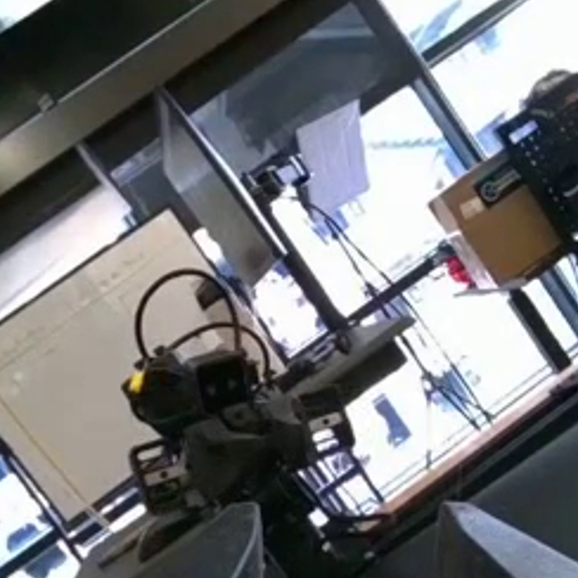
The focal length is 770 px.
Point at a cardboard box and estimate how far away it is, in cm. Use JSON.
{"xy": [491, 216], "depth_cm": 238.4}
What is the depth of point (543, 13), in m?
3.820
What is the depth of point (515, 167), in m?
2.350
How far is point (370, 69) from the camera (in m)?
3.775
